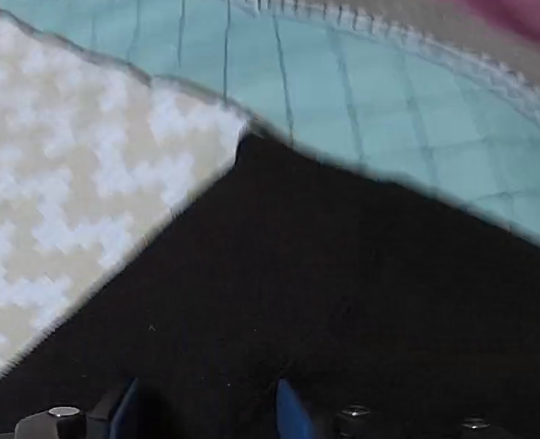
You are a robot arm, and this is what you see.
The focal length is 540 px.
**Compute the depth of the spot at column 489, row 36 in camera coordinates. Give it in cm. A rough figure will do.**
Seen from the camera, the spot at column 489, row 36 lies at a depth of 30 centimeters.

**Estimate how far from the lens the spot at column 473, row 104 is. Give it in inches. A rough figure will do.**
The depth of the spot at column 473, row 104 is 10 inches.

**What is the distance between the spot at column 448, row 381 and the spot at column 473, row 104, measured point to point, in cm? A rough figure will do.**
Between the spot at column 448, row 381 and the spot at column 473, row 104, the distance is 14 centimeters.

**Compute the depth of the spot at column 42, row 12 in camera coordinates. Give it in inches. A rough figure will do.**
The distance between the lens and the spot at column 42, row 12 is 14 inches.

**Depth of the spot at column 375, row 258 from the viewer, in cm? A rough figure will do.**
Relative to the camera, the spot at column 375, row 258 sits at a depth of 20 centimeters.

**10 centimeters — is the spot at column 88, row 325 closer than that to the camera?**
no

